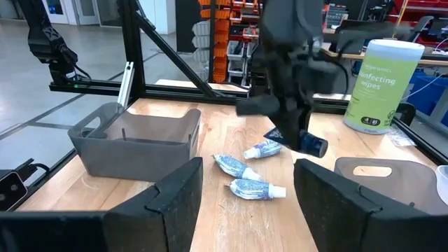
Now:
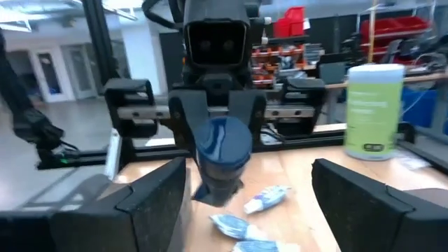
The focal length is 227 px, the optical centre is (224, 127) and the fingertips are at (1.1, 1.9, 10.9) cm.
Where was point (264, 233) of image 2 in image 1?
[259, 175]
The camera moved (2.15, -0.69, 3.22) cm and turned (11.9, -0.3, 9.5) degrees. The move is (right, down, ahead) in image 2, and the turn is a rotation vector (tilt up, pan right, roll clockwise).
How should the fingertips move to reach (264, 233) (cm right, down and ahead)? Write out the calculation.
In image 1: (259, 175)
Lens distortion: small, but the point shifts too little to triangulate reliably
Depth by eye ≈ 32.4 cm
Right of the camera = (x − centre x) × depth ÷ focal length = (264 − 224) × 32.4 ÷ 227 = 5.7 cm
Down from the camera = (y − centre y) × depth ÷ focal length = (233 − 127) × 32.4 ÷ 227 = 15.1 cm
From the fingertips = (right, down, depth) − fingertips = (5.7, 15.1, 32.4) − (1.1, 1.9, 10.9) = (4.6, 13.2, 21.5) cm
Between the fingers? no
